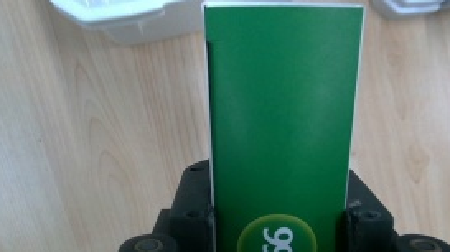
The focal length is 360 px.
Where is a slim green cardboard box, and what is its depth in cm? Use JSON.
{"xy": [284, 46], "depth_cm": 7.1}
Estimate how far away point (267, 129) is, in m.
0.076
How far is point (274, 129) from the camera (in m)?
0.076
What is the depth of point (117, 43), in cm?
29.8
